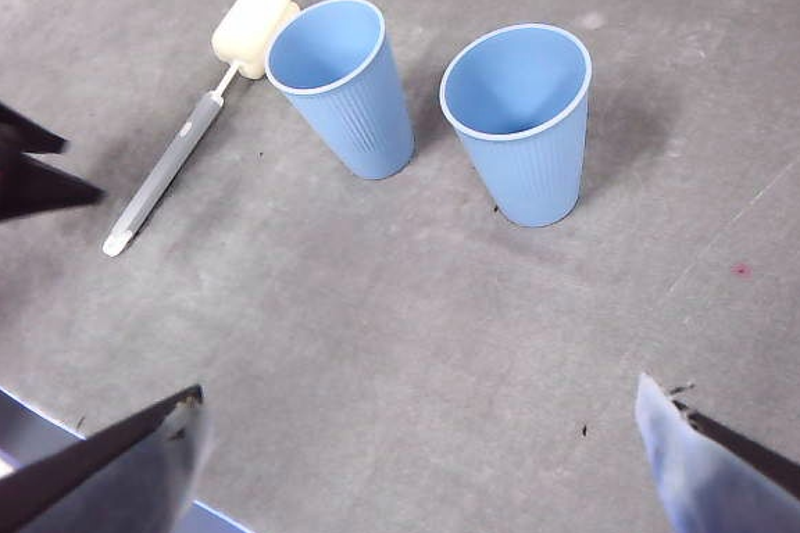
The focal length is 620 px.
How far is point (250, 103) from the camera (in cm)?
55.6
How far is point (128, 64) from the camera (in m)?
0.63
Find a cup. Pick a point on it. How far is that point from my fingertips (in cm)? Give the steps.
Where the fingertips would meet: at (429, 404), depth ≈ 13.4 cm
Cup: at (517, 88), depth ≈ 38.8 cm
Ahead = object depth − fingertip depth = 38.8 − 13.4 = 25.4 cm
Right of the fingertips ≈ 5.4 cm
Down from the fingertips ≈ -14.7 cm
Straight-line distance = √(ahead² + right² + down²) = √(25.4² + 5.4² + (-14.7)²) = 29.8 cm
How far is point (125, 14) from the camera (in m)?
0.68
